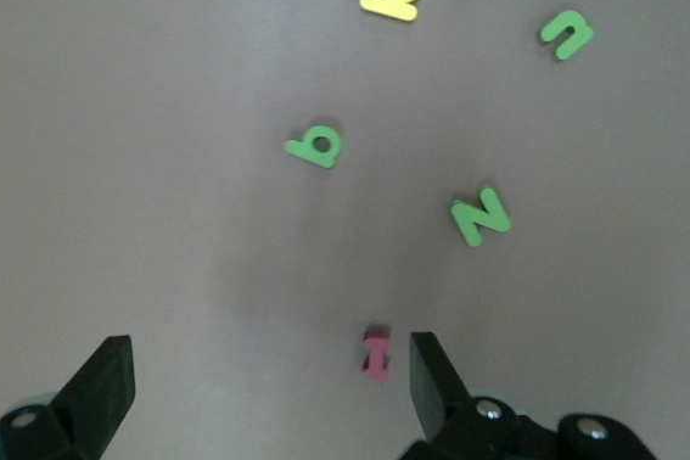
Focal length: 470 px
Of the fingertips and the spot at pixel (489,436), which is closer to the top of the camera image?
The fingertips are nearer the top of the camera image than the spot at pixel (489,436).

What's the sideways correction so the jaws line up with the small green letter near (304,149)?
It comes to 13 millimeters right.

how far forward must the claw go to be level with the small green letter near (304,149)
142 millimeters.

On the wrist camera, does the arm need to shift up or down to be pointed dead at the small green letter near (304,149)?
Go up.

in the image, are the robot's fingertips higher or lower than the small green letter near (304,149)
In the image, the robot's fingertips appear lower than the small green letter near (304,149).

